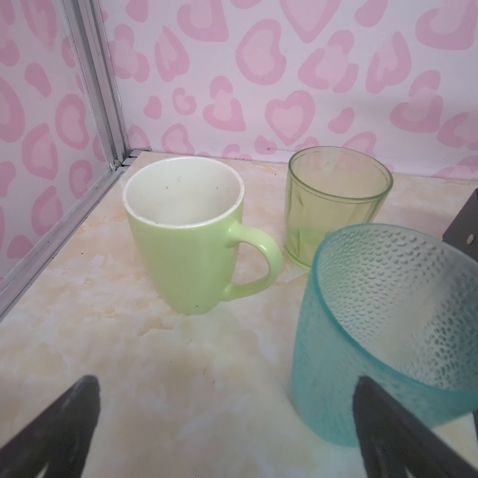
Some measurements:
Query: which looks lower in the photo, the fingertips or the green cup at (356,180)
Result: The fingertips
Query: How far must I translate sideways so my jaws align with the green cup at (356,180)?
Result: Right by 5.2 inches
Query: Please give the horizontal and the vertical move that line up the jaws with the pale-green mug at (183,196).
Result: Left by 1.2 inches, up by 0.6 inches
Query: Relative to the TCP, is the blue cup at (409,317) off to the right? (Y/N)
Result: Y
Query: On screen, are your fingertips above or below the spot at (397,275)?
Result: Below
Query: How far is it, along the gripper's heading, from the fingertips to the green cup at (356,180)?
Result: Roughly 7.5 inches
